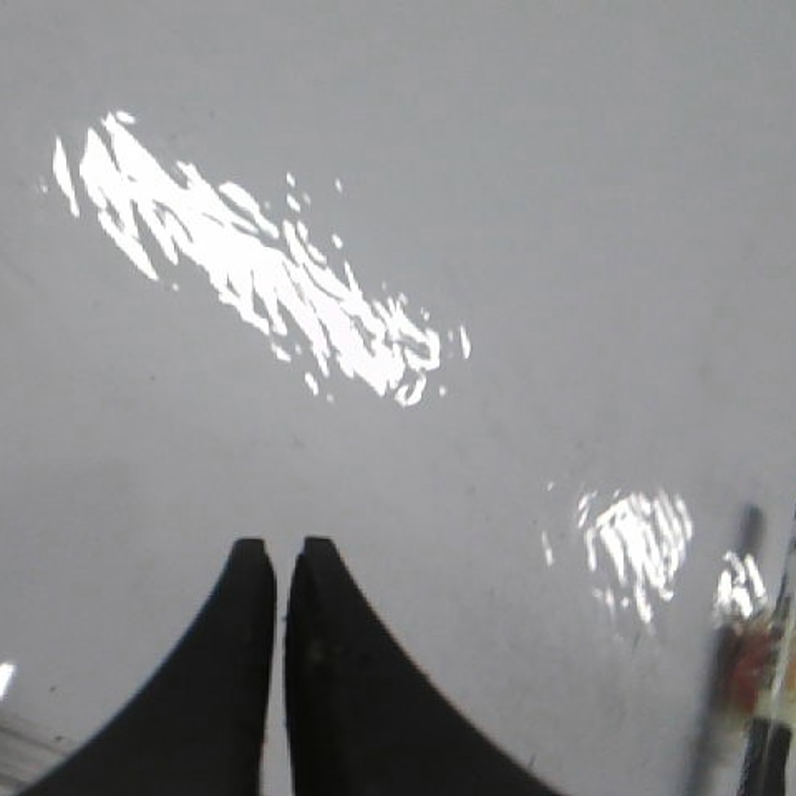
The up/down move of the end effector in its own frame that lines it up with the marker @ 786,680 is 13 centimeters down.
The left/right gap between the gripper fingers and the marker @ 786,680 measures 17 centimeters right.
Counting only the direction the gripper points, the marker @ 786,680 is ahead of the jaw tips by 13 centimeters.
